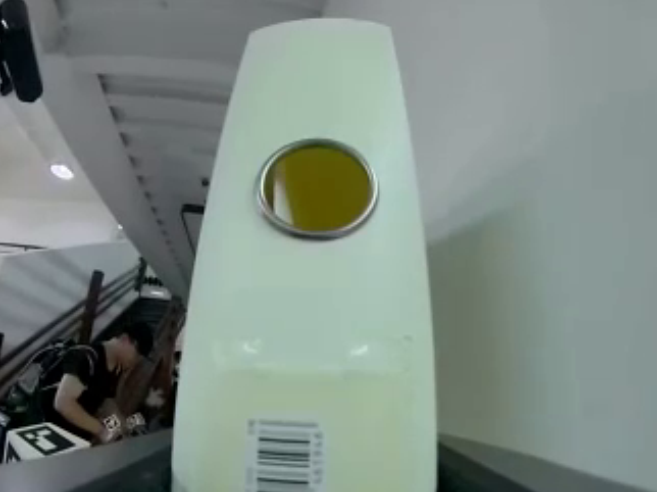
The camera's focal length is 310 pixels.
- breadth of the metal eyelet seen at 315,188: 4 centimetres.
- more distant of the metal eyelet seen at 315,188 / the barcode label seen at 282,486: The metal eyelet.
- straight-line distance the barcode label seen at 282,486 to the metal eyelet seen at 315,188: 9 centimetres.
